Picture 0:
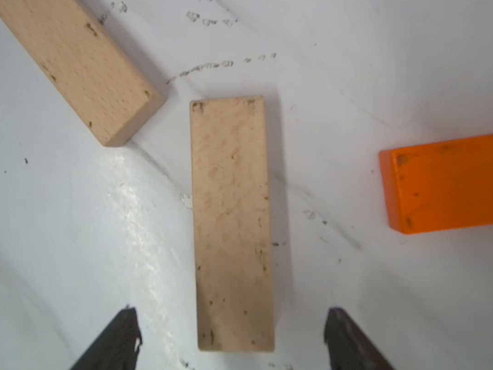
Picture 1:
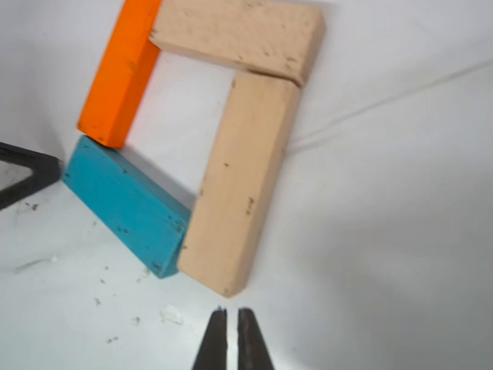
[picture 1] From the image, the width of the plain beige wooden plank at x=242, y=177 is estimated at 3.3cm.
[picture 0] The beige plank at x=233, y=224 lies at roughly 11.6cm from the camera.
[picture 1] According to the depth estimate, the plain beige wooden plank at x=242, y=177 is 13.7cm from the camera.
